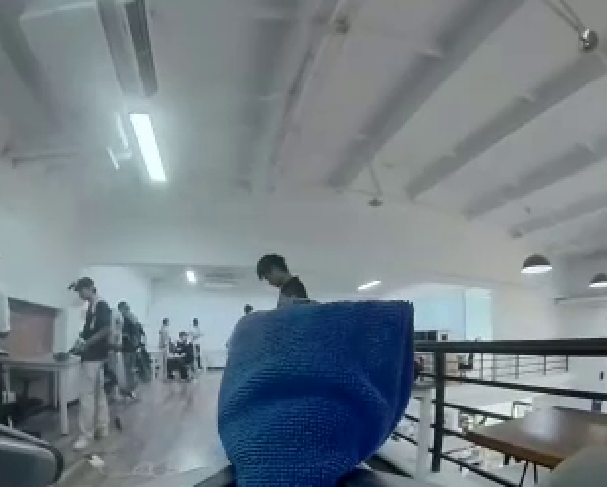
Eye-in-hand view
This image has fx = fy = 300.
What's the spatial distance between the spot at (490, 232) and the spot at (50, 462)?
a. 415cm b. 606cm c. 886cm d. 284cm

b

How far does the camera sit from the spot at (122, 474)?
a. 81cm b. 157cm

b

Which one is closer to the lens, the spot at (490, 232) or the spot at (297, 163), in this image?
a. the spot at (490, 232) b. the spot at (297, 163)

b

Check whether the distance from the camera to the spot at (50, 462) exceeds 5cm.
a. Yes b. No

a

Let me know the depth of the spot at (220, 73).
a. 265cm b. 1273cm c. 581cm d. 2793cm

a

